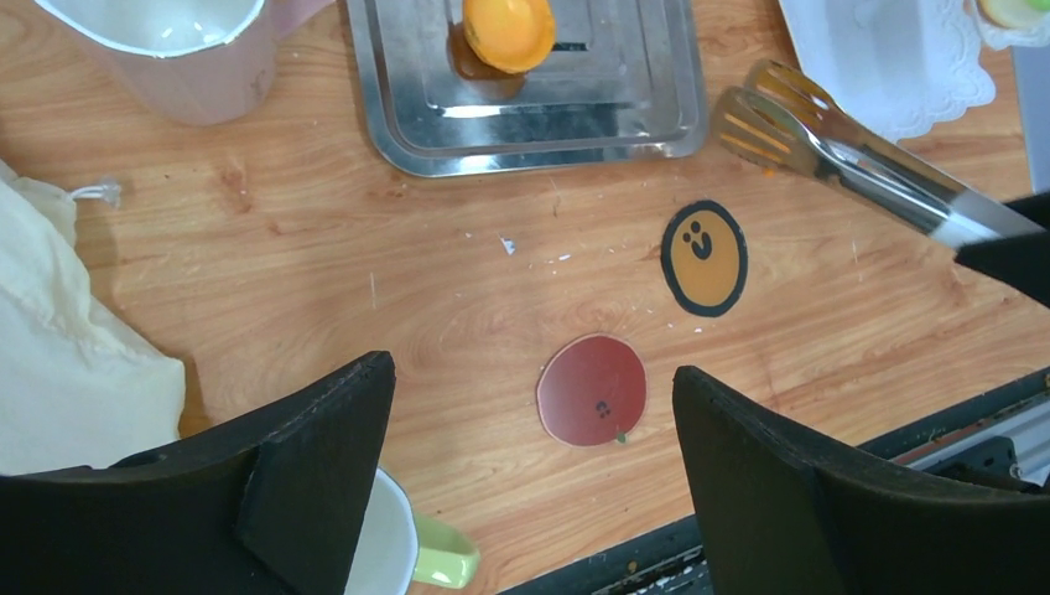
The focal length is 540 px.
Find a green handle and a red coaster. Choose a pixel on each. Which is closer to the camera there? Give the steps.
Green handle: pixel (450, 557), depth ≈ 24.4 cm
Red coaster: pixel (592, 381), depth ≈ 38.3 cm
Comparison: 24.4 < 38.3
Answer: green handle
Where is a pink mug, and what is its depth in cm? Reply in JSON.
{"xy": [180, 81], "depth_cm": 21.9}
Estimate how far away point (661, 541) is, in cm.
40.7
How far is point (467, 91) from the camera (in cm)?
35.6
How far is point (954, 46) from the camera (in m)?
0.527
